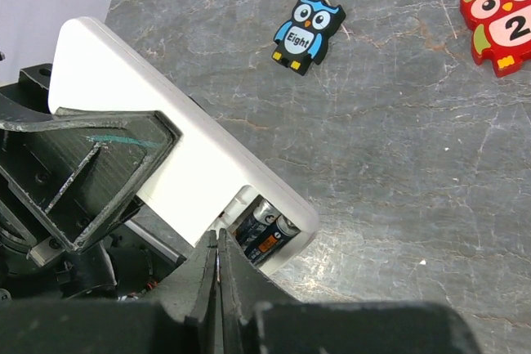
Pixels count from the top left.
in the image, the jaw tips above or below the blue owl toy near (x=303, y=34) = below
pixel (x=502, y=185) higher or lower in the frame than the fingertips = higher
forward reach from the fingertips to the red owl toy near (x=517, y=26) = 18 centimetres
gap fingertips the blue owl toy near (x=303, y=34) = 28 centimetres
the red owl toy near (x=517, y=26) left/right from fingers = right: 22 centimetres
